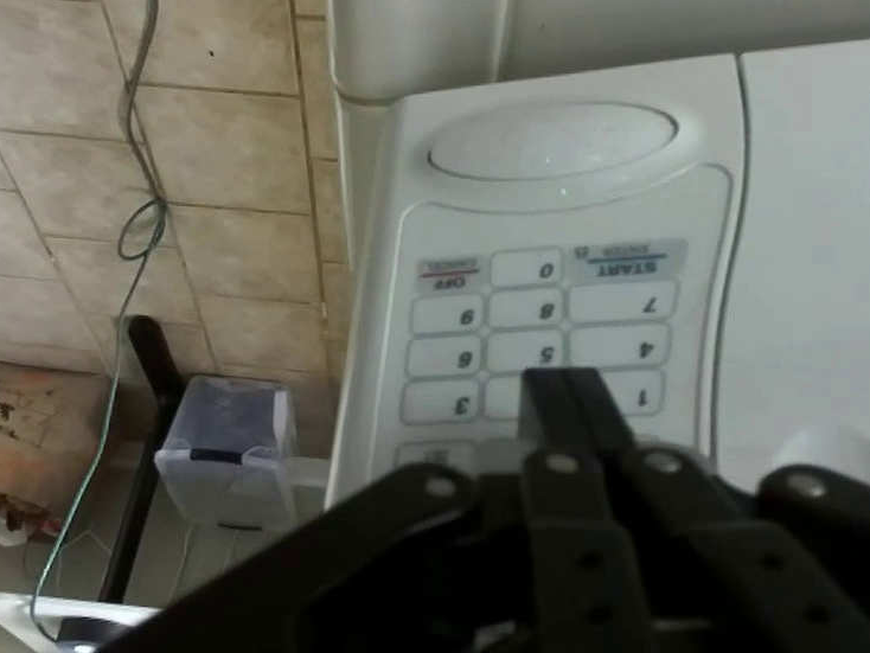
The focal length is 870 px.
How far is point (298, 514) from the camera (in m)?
2.473
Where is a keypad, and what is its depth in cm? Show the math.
Pixel: (543, 309)
Edge pixels: (410, 339), (668, 326)
Apparent span = √((668 − 410)² + (339 − 326)²) = 258 px
Physical span ≈ 5.9 cm
Depth = focal length × physical span ÷ apparent span = 870 × 5.9 ÷ 258 = 19.9 cm
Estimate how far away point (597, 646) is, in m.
0.082
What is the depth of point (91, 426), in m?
2.417
